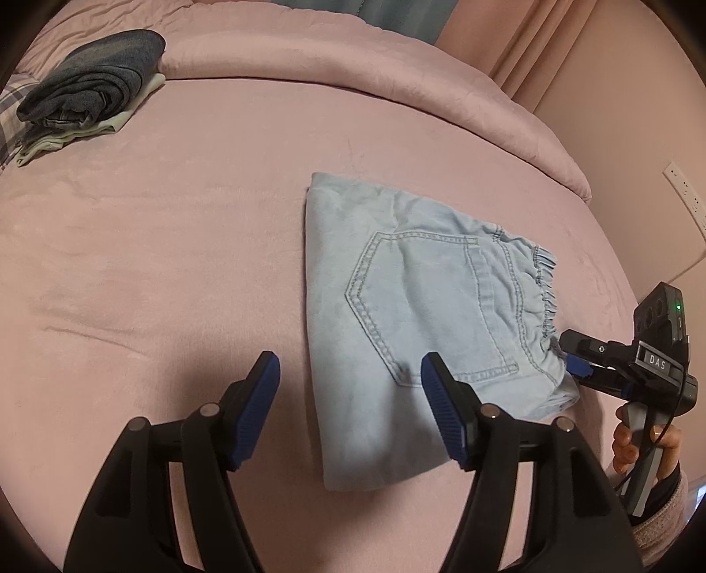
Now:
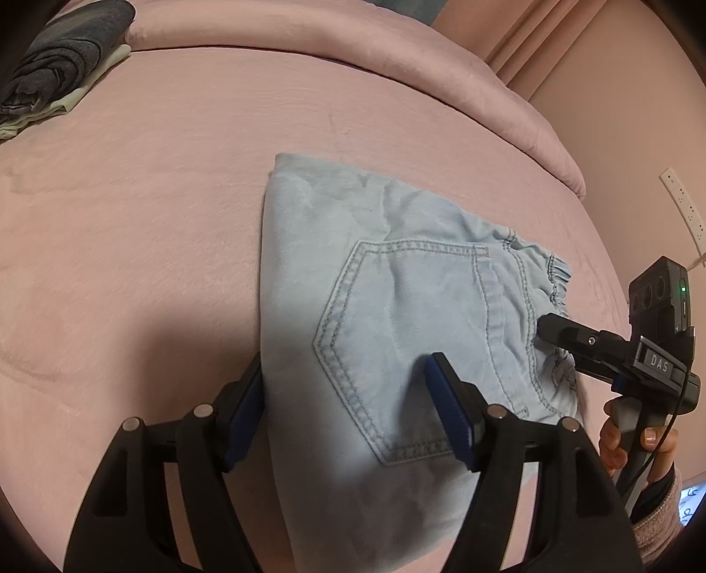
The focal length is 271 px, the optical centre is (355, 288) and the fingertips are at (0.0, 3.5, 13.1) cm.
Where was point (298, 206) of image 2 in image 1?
[331, 208]
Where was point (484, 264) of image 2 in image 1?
[474, 250]
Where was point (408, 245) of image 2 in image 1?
[411, 234]
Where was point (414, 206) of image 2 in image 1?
[415, 208]
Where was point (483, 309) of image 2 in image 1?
[474, 282]
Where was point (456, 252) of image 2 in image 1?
[449, 241]
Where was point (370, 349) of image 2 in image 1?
[385, 300]
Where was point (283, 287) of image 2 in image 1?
[323, 260]
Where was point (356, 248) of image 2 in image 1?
[374, 236]
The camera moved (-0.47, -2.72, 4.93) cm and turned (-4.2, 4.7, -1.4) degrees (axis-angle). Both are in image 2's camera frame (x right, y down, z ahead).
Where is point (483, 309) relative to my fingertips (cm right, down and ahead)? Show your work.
Same point in image 1: (474, 282)
Lens distortion: small
Corrected for the turn = (474, 282) rotated by (4.2, -4.7, 1.4) degrees = (449, 265)
Shift in y = 265 - 309 = -44 px
Pixels from centre = 265 - 288 = -23 px
Depth = (focal length * move down - pixels from centre * move ahead) / shift = (271 * (-2.72) - (-23) * 4.93) / (-44) = (-737.12 - (-113.39)) / (-44) = -623.73 / (-44) = 14.2 cm
Right of the camera ≈ 7.3 cm
Down from the camera ≈ 1.2 cm
Offset = (right, down, depth) - fingertips = (7.3, 1.2, 14.2) - (0.0, 3.5, 13.1) = (7.3, -2.3, 1.1) cm
Would closing now pinch that exact spot? no
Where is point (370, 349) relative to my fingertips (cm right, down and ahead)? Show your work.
Same point in image 1: (385, 300)
Lens distortion: small
Corrected for the turn = (385, 300) rotated by (4.2, -4.7, 1.4) degrees = (363, 281)
Shift in y = 281 - 349 = -68 px
Pixels from centre = 281 - 288 = -7 px
Depth = (focal length * move down - pixels from centre * move ahead) / shift = (271 * (-2.72) - (-7) * 4.93) / (-68) = (-737.12 - (-34.51)) / (-68) = -702.61 / (-68) = 10.3 cm
Right of the camera = (x - centre x) * depth / focal length = (370 - 355) * 10.3 / 271 = 0.6 cm
Down from the camera = (y - centre y) * depth / focal length = (349 - 288) * 10.3 / 271 = 2.3 cm
Offset = (right, down, depth) - fingertips = (0.6, 2.3, 10.3) - (0.0, 3.5, 13.1) = (0.6, -1.2, -2.8) cm
Would closing now pinch that exact spot? no
